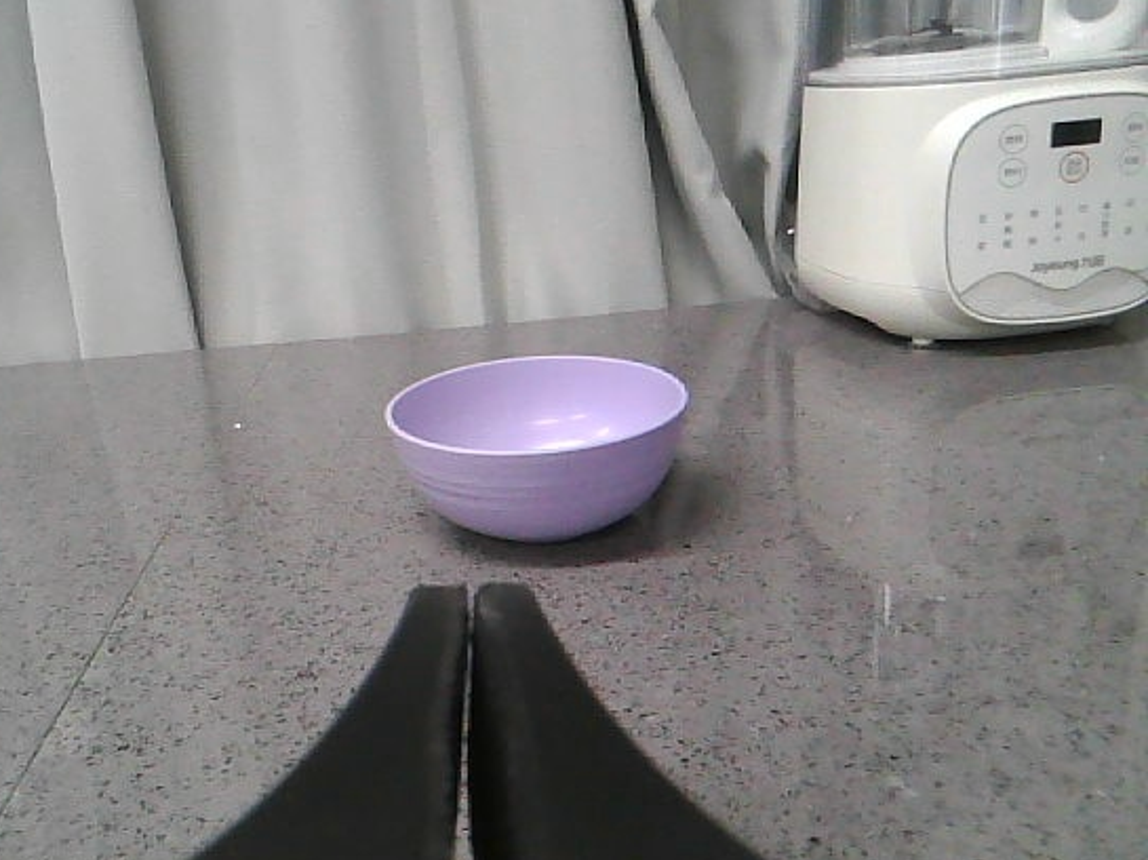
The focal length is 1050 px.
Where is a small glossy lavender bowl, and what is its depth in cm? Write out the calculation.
Pixel: (496, 460)
Endpoints: (397, 448), (675, 448)
Apparent size = 675 - 397 = 278 px
True size ≈ 11.7 cm
Distance = focal length · true size / apparent size = 1050 · 11.7 / 278 = 44.2 cm
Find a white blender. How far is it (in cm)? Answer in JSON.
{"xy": [972, 176], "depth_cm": 62.2}
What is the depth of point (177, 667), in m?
0.394
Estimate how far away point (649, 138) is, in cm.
84.1
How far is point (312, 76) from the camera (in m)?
0.810
